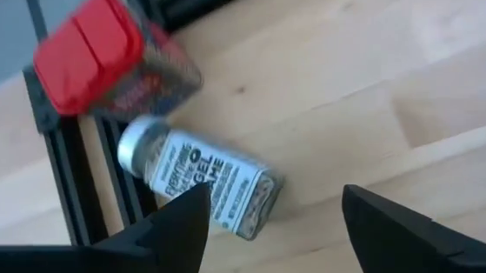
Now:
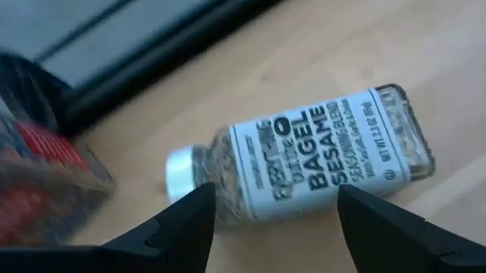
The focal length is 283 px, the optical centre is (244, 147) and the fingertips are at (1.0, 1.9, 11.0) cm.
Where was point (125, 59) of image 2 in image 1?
out of view
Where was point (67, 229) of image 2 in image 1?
[166, 108]
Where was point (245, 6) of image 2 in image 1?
out of view
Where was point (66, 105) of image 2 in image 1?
[167, 5]
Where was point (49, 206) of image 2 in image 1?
[160, 89]
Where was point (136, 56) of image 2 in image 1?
out of view
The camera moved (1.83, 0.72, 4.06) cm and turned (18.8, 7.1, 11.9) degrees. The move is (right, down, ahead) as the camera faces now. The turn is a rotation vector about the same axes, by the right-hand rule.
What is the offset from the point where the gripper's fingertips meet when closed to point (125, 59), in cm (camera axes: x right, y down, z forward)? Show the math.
Match in image 1: out of view, so can't triangulate
Estimated depth: about 18.1 cm
Right of the camera = (x - centre x) * depth / focal length = (125 - 244) * 18.1 / 283 = -7.6 cm
Down from the camera = (y - centre y) * depth / focal length = (59 - 147) * 18.1 / 283 = -5.6 cm
Offset = (right, down, depth) - fingertips = (-7.6, -5.6, 18.1) - (1.0, 1.9, 11.0) = (-8.6, -7.5, 7.1) cm
Is that point where the fingertips would close? no
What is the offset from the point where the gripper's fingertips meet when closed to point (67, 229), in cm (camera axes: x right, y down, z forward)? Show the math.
Match in image 1: (166, 108)
Lens distortion: small
Corrected for the turn = (166, 108) rotated by (-18.8, -7.1, -11.9) degrees = (128, 224)
Parallax in x = 128 - 67 = 61 px
Pixels from centre = 128 - 244 = -116 px
Depth = (focal length * move right - pixels from centre * move ahead) / parallax = (283 * 1.83 - (-116) * 4.06) / 61 = (517.89 - (-470.96)) / 61 = 988.85 / 61 = 16.2 cm
Right of the camera: about -10.3 cm
Down from the camera: about 4.8 cm
Offset = (right, down, depth) - fingertips = (-10.3, 4.8, 16.2) - (1.0, 1.9, 11.0) = (-11.3, 2.9, 5.2) cm
Is that point where the fingertips would close? no
